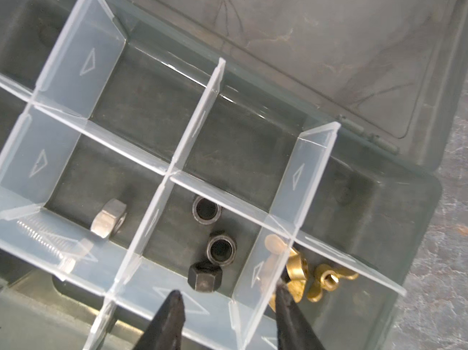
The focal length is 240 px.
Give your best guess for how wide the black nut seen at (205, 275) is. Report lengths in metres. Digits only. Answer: 0.022
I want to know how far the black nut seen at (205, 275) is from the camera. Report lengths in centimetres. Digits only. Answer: 16.0
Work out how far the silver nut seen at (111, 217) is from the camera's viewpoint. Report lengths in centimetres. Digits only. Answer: 15.2
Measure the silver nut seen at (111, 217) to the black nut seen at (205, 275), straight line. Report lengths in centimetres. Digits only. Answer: 6.9
